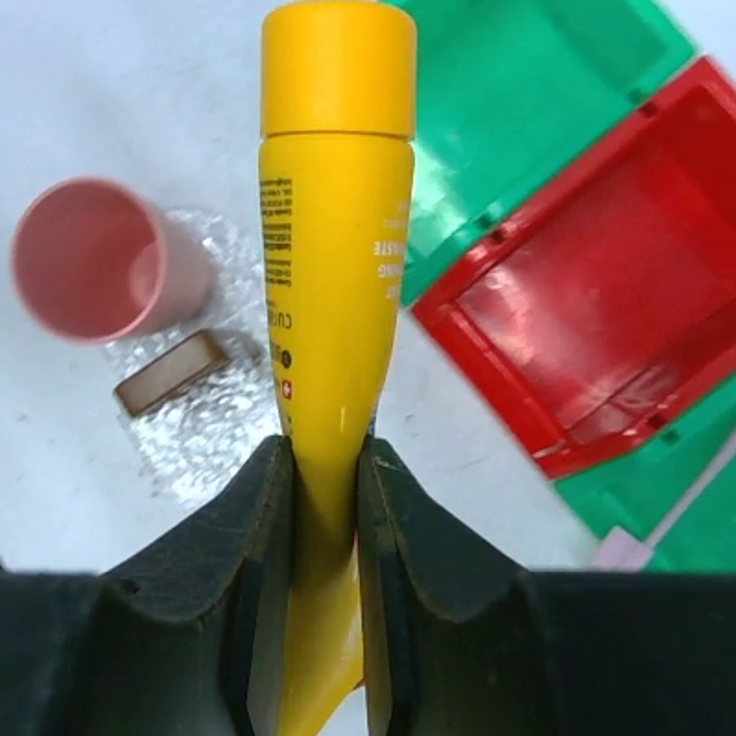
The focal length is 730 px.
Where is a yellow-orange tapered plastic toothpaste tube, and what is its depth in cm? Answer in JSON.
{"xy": [338, 56], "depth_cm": 12.1}
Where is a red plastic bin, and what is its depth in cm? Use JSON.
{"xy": [683, 244], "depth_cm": 40.0}
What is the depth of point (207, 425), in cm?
44.3
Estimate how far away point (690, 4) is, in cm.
39.9
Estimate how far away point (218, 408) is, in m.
0.442
